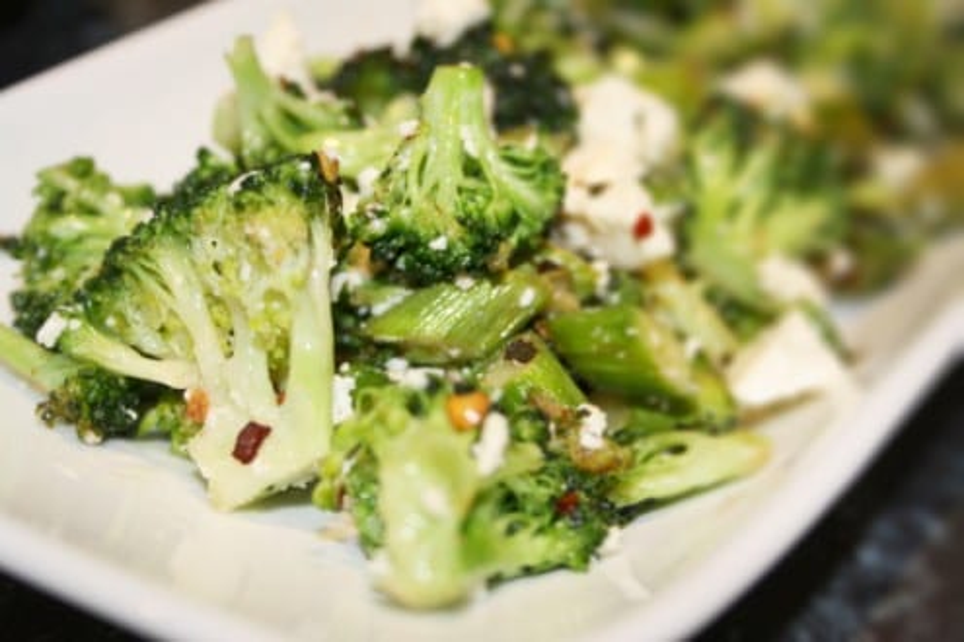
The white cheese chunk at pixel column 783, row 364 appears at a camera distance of thirty-seven centimetres.
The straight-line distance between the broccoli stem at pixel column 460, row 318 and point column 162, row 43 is nine centimetres.
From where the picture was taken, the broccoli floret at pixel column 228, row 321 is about thirty-one centimetres away.
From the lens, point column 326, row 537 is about thirty centimetres away.
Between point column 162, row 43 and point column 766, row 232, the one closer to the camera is point column 162, row 43.
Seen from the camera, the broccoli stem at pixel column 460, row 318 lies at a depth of thirty-two centimetres.
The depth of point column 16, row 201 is thirty-three centimetres.
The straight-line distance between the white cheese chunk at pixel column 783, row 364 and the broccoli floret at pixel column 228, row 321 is twelve centimetres.
